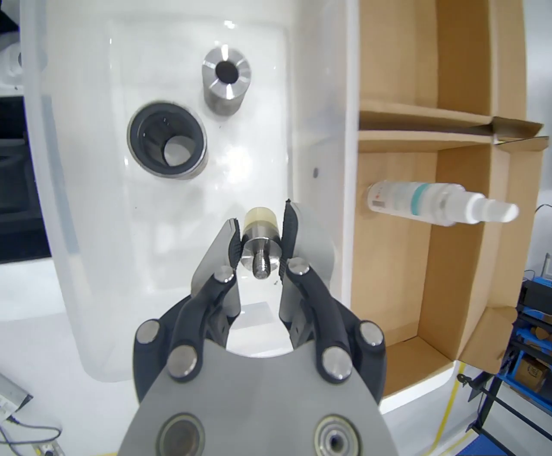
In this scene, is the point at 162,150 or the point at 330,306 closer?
the point at 330,306

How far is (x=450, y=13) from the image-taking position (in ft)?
0.74

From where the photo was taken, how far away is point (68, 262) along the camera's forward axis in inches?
4.45

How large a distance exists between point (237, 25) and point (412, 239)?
34.7 centimetres

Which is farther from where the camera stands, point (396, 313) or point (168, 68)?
point (396, 313)

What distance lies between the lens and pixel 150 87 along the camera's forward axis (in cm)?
18.8

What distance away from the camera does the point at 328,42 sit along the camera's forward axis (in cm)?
14.8

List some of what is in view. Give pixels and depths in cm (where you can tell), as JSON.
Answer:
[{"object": "spray bottle", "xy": [431, 203], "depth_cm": 18.1}, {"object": "silver bushing", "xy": [224, 79], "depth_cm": 15.9}, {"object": "black ring", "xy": [166, 144]}]

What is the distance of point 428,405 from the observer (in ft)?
6.11

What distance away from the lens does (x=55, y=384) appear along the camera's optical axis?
42.9 centimetres

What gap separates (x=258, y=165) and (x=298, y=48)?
0.12 m

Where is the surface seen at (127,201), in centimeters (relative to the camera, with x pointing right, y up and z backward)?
(-14.0, 1.7, -20.2)

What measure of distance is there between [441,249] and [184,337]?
0.37 meters

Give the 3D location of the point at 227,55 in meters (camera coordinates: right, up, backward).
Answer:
(-0.032, 0.126, -0.154)

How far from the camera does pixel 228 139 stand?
0.21 metres

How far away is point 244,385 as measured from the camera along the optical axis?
5.3 cm

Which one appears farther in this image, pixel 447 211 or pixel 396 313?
pixel 396 313

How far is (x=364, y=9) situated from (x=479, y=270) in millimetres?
361
